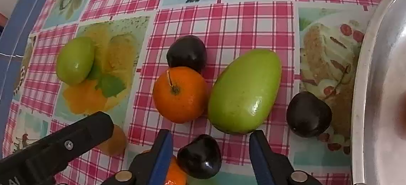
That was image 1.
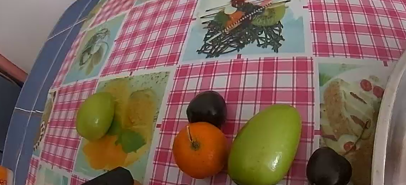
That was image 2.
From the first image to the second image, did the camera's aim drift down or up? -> up
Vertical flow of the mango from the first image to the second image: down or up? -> down
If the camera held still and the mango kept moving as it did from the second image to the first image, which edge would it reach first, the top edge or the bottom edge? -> the top edge
